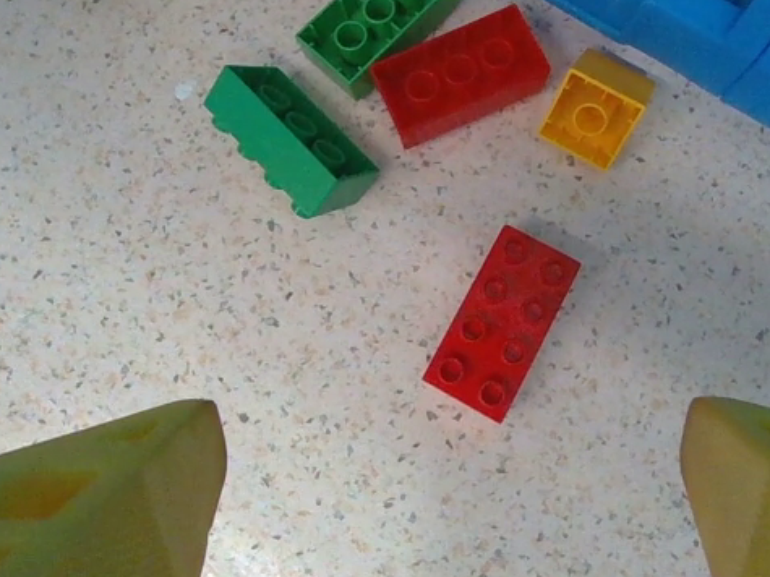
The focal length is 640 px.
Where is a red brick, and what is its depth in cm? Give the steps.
Location: (501, 323)
Opposite edges: (462, 400), (545, 244)
Apparent span = sqrt((545 - 462)^2 + (400 - 244)^2) = 177 px
Physical span ≈ 6.2 cm
Distance from the camera = focal length * physical span / apparent span = 640 * 6.2 / 177 = 22.4 cm
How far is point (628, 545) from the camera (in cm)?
22.4
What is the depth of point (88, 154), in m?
0.266
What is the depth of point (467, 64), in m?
0.247
